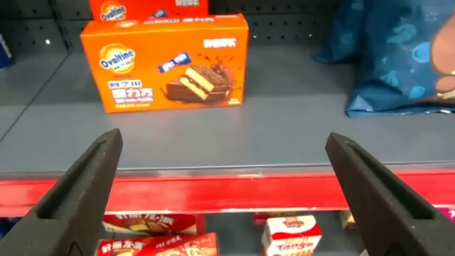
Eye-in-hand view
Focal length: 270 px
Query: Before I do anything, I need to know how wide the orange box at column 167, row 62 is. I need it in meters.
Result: approx. 0.099 m
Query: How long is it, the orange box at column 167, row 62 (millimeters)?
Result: approx. 167 mm
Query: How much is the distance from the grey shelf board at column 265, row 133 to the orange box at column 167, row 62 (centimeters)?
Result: approx. 13.1 cm
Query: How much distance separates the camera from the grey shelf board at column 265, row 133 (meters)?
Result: approx. 0.292 m
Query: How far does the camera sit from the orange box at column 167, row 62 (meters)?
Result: approx. 0.285 m
